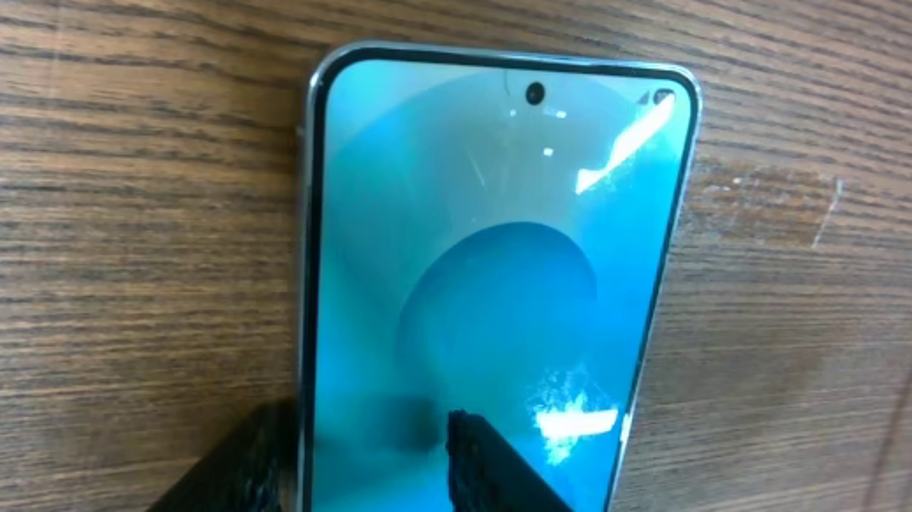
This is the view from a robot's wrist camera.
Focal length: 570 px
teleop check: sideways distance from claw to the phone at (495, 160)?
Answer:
right by 2.0 centimeters
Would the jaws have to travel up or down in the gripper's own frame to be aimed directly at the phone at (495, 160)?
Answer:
up
